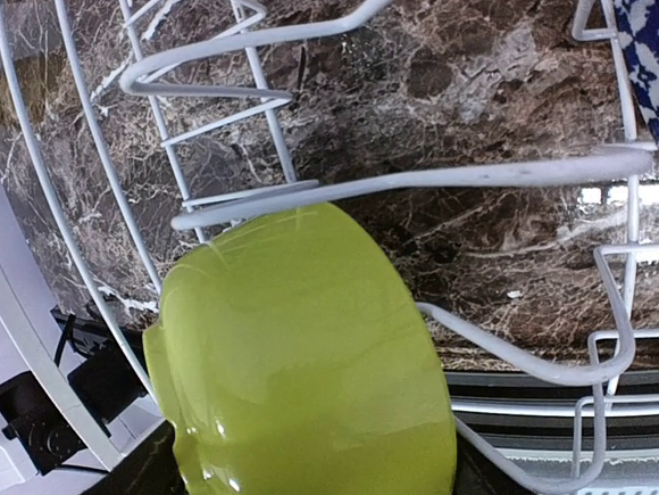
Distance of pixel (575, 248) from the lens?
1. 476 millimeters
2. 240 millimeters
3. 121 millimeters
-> 3
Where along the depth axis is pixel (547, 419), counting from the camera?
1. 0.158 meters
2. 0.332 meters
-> 1
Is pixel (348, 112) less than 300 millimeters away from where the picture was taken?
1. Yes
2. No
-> 1
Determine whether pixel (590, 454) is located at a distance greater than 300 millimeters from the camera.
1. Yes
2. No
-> 2
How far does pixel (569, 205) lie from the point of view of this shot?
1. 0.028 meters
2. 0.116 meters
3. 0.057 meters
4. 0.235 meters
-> 2
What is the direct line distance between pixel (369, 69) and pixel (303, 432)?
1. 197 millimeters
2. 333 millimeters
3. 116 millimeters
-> 3
